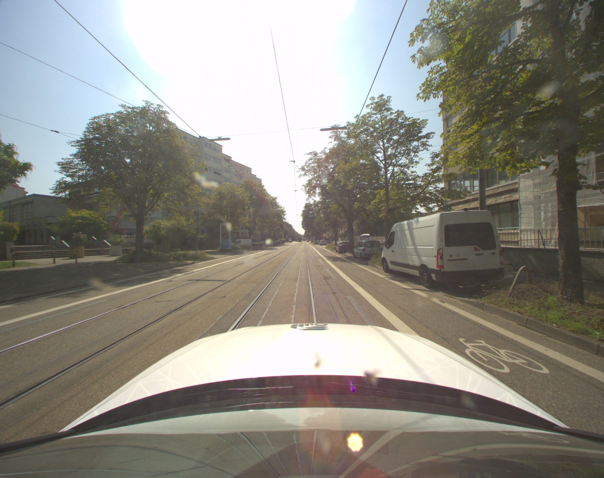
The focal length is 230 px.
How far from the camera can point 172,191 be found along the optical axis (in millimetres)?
17754

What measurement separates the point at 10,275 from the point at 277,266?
11.6 meters

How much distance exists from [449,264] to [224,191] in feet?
101

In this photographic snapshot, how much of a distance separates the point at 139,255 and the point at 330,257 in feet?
47.1

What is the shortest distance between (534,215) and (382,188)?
13.5 meters

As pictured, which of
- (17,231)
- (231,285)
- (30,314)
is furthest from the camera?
(17,231)

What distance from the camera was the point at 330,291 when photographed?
22.1 ft

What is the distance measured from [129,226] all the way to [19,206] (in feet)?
69.7

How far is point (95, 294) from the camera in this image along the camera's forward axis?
669cm

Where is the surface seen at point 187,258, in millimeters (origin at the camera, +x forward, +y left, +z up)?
(17863, 9349, -1621)

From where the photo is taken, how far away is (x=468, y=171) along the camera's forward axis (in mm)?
7526

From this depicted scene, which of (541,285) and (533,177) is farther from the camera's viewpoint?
(533,177)

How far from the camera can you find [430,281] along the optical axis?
24.3 feet

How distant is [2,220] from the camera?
22446mm

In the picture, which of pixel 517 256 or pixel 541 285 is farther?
pixel 517 256

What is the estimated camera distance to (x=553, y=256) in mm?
8236

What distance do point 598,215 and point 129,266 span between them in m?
29.1

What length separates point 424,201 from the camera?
12125 mm

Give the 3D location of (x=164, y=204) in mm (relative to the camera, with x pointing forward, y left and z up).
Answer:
(19035, 11972, 2793)

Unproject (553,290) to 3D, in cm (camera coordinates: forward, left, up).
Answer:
(476, -522, -110)

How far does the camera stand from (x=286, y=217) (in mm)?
74534

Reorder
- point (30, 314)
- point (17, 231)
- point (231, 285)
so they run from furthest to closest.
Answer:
point (17, 231) > point (231, 285) > point (30, 314)

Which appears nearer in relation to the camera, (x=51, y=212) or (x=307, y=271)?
(x=307, y=271)
